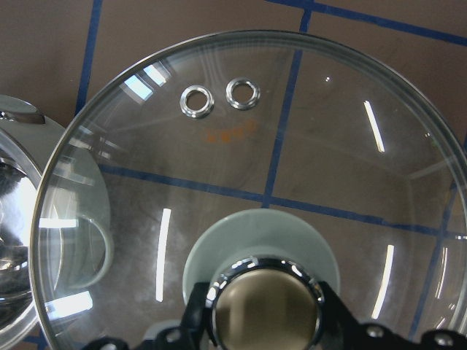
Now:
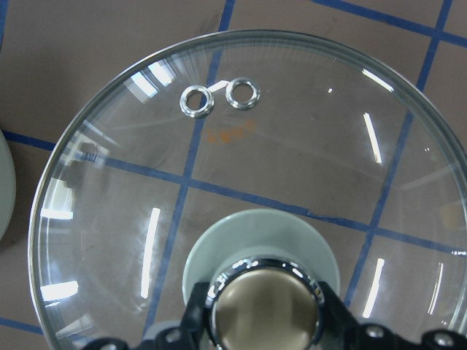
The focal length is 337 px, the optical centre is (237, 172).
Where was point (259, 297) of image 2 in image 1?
moved
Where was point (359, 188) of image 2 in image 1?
[434, 195]
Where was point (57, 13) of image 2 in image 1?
[141, 50]
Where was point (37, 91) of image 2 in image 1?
hidden
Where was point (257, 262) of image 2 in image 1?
moved
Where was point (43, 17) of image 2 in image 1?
[128, 54]
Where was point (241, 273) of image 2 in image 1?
moved
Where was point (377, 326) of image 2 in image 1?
on the gripper
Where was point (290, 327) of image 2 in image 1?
moved
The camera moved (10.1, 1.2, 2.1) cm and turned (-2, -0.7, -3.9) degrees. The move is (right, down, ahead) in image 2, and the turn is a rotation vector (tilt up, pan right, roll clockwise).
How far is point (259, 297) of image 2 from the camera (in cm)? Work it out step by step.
Same point in image 1: it moved, so can't triangulate
Estimated depth ≈ 12.7 cm
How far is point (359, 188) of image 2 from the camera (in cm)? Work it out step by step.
Same point in image 1: (434, 195)
Lens distortion: small
Without the rotation = (434, 195) rotated by (2, 0.7, 3.9) degrees = (437, 197)
Parallax in x = 437 - 359 = 78 px
Pixels from centre = 437 - 237 = 200 px
Depth = (focal length * move right - pixels from centre * move ahead) / parallax = (337 * 10.1 - 200 * 2.1) / 78 = (3403.7 - 420) / 78 = 2983.7 / 78 = 38.3 cm
